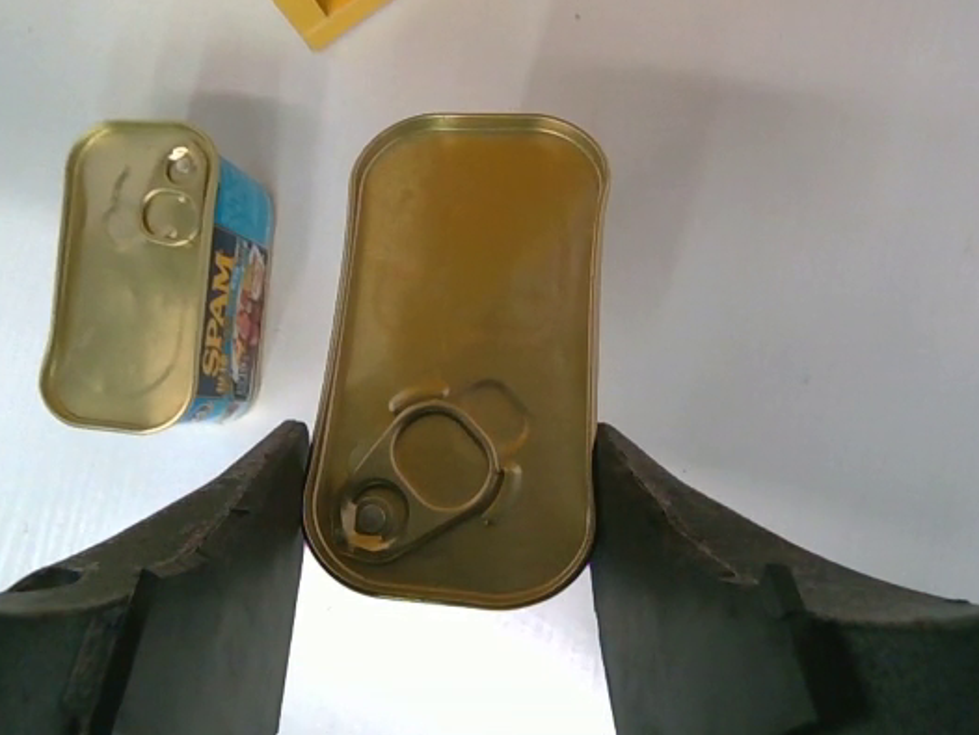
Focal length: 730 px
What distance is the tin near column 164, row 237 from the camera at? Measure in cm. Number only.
23.3
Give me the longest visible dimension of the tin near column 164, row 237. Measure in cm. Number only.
10.0
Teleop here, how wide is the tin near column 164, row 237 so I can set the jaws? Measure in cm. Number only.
6.7
